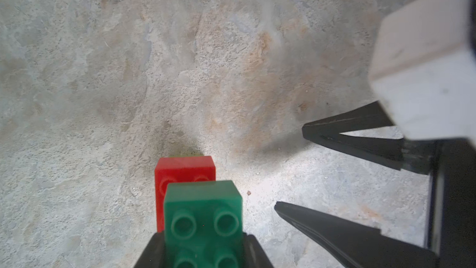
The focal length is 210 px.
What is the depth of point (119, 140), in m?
0.174
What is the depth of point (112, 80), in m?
0.166
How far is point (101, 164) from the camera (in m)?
0.176
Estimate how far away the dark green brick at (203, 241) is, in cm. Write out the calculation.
Physical size ≈ 2.7 cm
Opposite edges: (165, 242), (242, 241)
Apparent size = sqrt((242 - 165)^2 + (242 - 241)^2) = 77 px
Depth = focal length * physical size / apparent size = 210 * 2.7 / 77 = 7.4 cm
